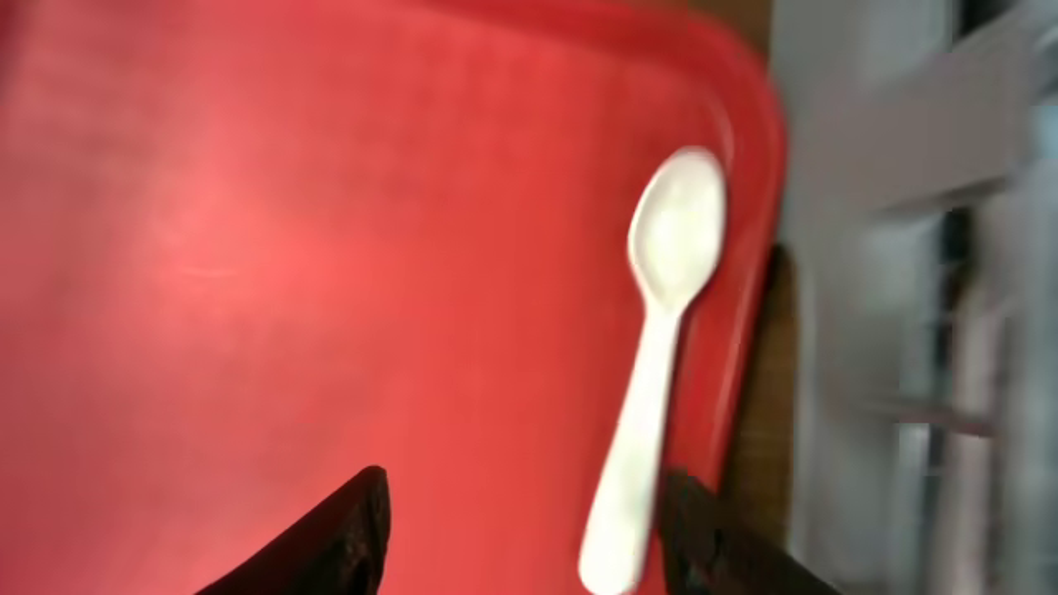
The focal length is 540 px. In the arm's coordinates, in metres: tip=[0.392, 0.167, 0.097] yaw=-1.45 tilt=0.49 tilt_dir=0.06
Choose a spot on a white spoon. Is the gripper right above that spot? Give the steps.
White spoon: pixel (662, 331)
Where the gripper would land: (515, 407)
Gap right in the picture: about 0.052 m
Gap up in the picture: about 0.028 m
Picture right, in the arm's axes = (cos(yaw), sin(yaw)) = (cos(-1.45), sin(-1.45)) = (0.121, -0.993)
Picture up, in the arm's axes = (-sin(yaw), cos(yaw)) = (0.993, 0.121)
Move = gap right * picture right + gap up * picture up = 0.052 * (0.121, -0.993) + 0.028 * (0.993, 0.121) = (0.034, -0.048) m
Target = tip + move = (0.392, 0.167) + (0.034, -0.048) = (0.426, 0.119) m
Length of the move = sqrt(0.034^2 + (-0.048)^2) = 0.059 m
Lined up (within 0.02 m)? 0.059 >= 0.02, so no
